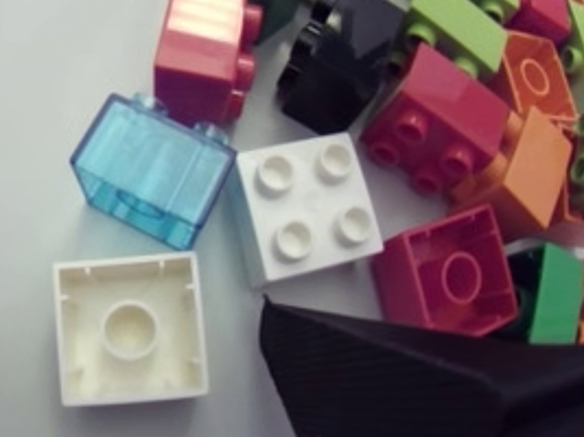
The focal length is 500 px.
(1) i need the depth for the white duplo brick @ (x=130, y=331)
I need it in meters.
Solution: ~0.101 meters
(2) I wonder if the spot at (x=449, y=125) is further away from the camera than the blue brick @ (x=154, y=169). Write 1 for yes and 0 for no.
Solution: 1
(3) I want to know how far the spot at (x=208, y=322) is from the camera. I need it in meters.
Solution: ~0.126 meters
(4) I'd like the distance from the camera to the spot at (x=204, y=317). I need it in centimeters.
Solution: ~12.6 centimeters
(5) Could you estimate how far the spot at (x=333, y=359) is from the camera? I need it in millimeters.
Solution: ~83 millimeters
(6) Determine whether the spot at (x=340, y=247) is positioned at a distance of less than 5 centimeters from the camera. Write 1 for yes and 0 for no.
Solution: 0
